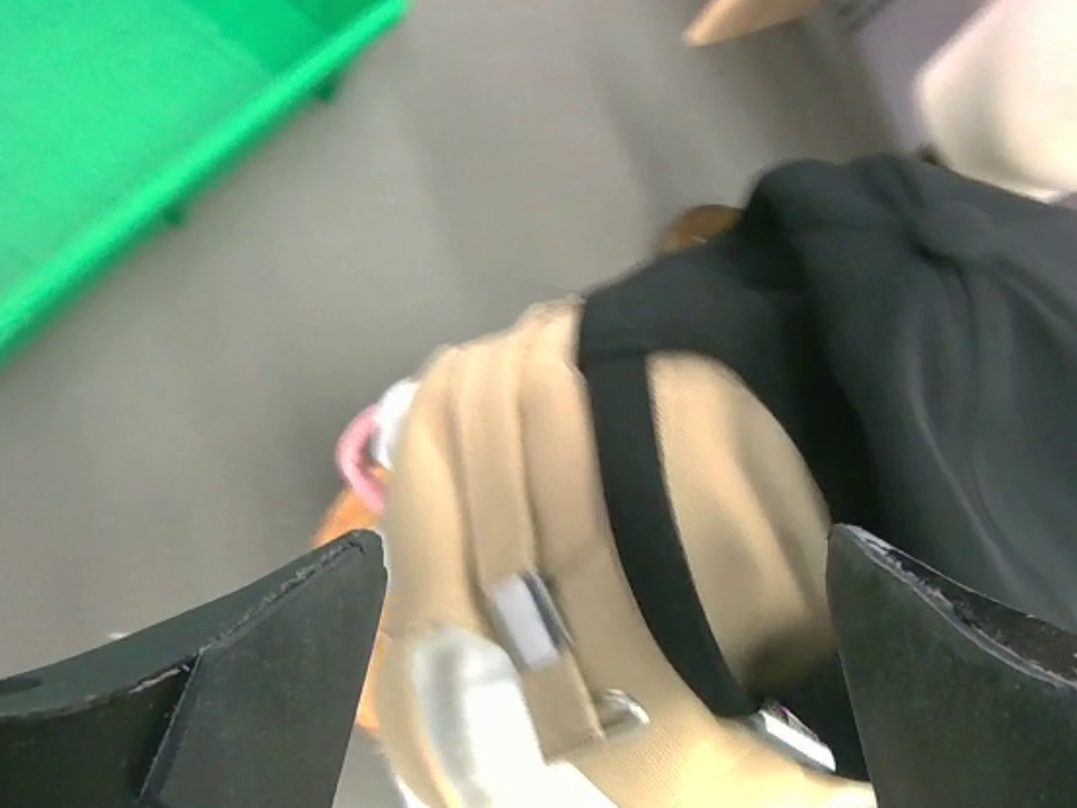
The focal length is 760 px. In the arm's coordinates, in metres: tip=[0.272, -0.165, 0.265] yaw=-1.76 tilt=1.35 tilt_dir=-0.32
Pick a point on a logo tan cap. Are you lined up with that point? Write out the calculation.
Logo tan cap: at (536, 707)
Spot straight below the gripper: (515, 589)
Error right in the picture ≈ 0.014 m
Error up in the picture ≈ -0.025 m
Picture right, in the arm's axes = (cos(yaw), sin(yaw)) = (cos(-1.76), sin(-1.76)) = (-0.188, -0.982)
Picture up, in the arm's axes = (-sin(yaw), cos(yaw)) = (0.982, -0.188)
Move = error right × picture right + error up × picture up = 0.014 × (-0.188, -0.982) + (-0.025) × (0.982, -0.188) = (-0.027, -0.009) m
Target = tip + move = (0.272, -0.165) + (-0.027, -0.009) = (0.245, -0.174) m
Length of the move = √((-0.027)² + (-0.009)²) = 0.028 m
Lined up (within 0.02 m)? 0.028 ≥ 0.02, so no
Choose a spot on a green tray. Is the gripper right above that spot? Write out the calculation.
Green tray: at (111, 90)
Spot straight below the gripper: (515, 589)
Error right in the picture ≈ -0.152 m
Error up in the picture ≈ 0.276 m
Picture right, in the arm's axes = (cos(yaw), sin(yaw)) = (cos(-1.76), sin(-1.76)) = (-0.188, -0.982)
Picture up, in the arm's axes = (-sin(yaw), cos(yaw)) = (0.982, -0.188)
Move = error right × picture right + error up × picture up = -0.152 × (-0.188, -0.982) + 0.276 × (0.982, -0.188) = (0.300, 0.097) m
Target = tip + move = (0.272, -0.165) + (0.300, 0.097) = (0.572, -0.068) m
Length of the move = √(0.300² + 0.097²) = 0.315 m
Lined up (within 0.02 m)? 0.315 ≥ 0.02, so no
